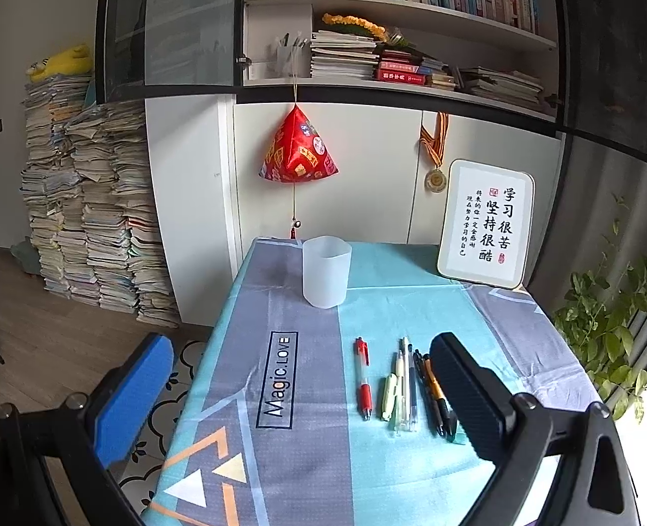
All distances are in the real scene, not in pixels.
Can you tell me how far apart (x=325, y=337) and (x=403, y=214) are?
22.22 inches

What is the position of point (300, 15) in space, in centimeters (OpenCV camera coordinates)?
(-5.5, -70.7, 67.1)

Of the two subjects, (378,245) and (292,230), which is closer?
(378,245)

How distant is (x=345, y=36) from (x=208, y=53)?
0.407m

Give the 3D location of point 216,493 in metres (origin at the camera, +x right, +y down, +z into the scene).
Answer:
(-0.097, 0.223, 0.221)

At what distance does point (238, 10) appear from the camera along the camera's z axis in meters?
0.598

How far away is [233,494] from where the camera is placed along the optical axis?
224 millimetres

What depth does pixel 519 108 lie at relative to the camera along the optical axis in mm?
711

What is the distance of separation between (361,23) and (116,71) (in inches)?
27.48

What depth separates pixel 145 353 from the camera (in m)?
0.086

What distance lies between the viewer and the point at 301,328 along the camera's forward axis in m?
0.446

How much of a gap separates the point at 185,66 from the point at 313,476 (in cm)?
67.2

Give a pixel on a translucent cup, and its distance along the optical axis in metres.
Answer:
(326, 271), 0.454 metres

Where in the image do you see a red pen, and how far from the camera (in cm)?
(362, 384), 36.1 cm

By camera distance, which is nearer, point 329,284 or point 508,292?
point 329,284

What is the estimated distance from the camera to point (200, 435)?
27.5cm

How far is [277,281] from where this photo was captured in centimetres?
54.7

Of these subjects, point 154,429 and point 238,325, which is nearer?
point 238,325

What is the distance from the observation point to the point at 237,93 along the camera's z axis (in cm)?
70.1
